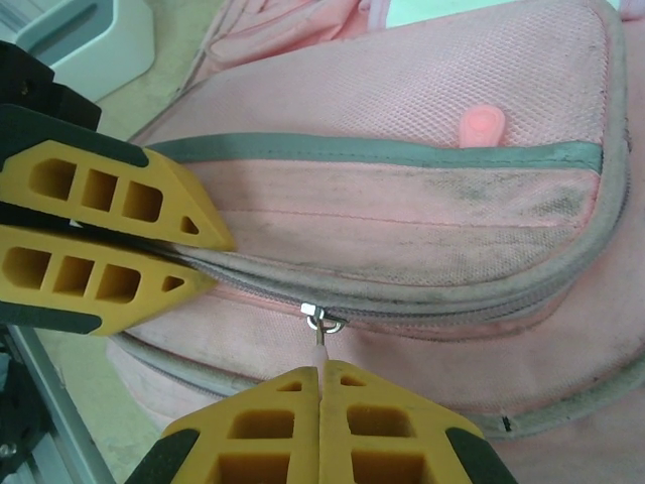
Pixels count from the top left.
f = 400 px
Depth reading at the spot at [389, 249]?
=> That's 122 millimeters.
Tell me the distance from the camera to the spot at [531, 164].
=> Close to 114 millimeters.
How far does the spot at [478, 232] lie from the point of view of this shot?
=> Estimated at 114 millimeters.
What is the Euclidean distance between the spot at [124, 226] and the spot at [532, 424]?
=> I'd say 127 millimeters.
the depth at the spot at [532, 424]?
=> I'd estimate 105 millimeters.
Any idea how far the spot at [389, 249] is from the spot at [478, 232]?
=> I get 26 millimeters.
Could you work out the distance between the spot at [531, 164] and the spot at [480, 341]?
=> It comes to 53 millimeters.
Looking at this photo, what's the depth of the spot at [124, 226]?
=> Roughly 117 millimeters.
